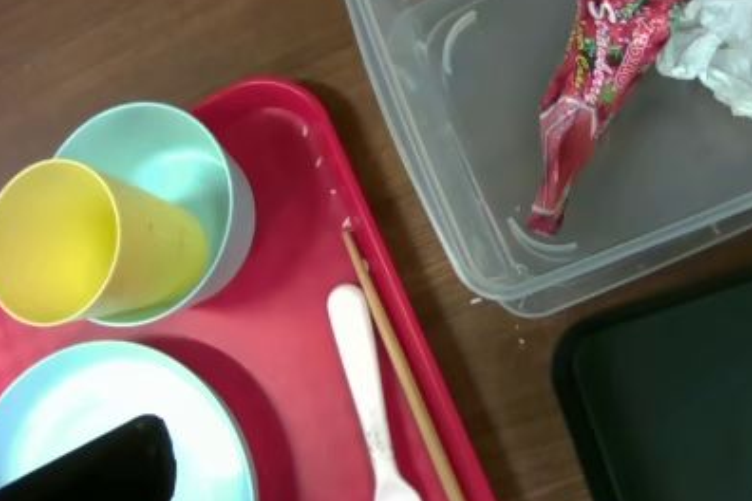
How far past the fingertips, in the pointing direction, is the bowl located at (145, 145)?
Still 26.7 cm.
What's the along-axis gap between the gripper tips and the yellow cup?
About 21.7 cm along the axis.
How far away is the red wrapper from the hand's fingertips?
Looks like 26.9 cm.
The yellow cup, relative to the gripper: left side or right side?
It's left for the yellow cup.
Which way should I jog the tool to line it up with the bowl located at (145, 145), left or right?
Hmm, left.
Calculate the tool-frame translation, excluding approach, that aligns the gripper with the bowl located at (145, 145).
The gripper should go 18.7 cm to the left and 3.5 cm down.
